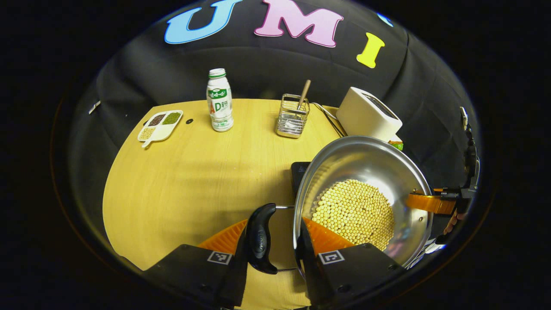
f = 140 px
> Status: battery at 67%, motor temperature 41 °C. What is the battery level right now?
67%
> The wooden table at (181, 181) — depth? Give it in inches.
10.4
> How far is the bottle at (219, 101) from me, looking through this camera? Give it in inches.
11.5
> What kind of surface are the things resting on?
They are on a light yellowish wooden table.
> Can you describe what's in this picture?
A robot gripper holds the black handle of a shiny metal pot full of small yellowish round pieces, on a wooden table with a white bottle, a small divided dish, a wire holder and a white box-like object, with colourful letters on the dark backdrop behind.
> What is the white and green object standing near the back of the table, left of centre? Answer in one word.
Bottle
